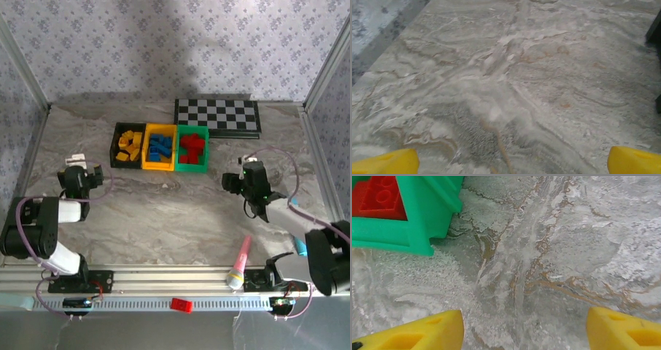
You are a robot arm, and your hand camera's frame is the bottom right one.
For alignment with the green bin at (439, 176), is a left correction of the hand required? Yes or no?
Yes.

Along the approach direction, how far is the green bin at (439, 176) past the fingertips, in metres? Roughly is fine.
I'd say 0.10 metres.

